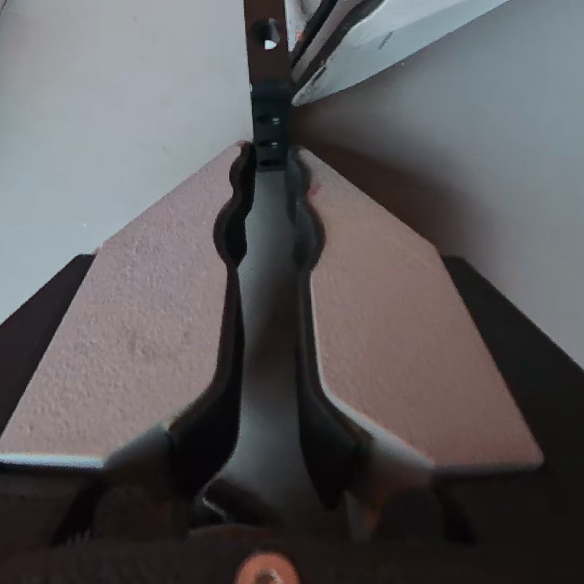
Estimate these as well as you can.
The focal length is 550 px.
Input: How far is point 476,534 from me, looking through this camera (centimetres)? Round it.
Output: It's roughly 6 centimetres from the lens.
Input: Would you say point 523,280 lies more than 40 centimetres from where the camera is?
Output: no
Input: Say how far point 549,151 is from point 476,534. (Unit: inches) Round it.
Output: It's about 5 inches.
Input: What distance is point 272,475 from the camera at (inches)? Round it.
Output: The camera is 6 inches from point 272,475.
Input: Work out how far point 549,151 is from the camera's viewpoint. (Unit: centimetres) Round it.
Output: It's 15 centimetres away.
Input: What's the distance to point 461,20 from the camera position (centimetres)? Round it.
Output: Looks like 11 centimetres.
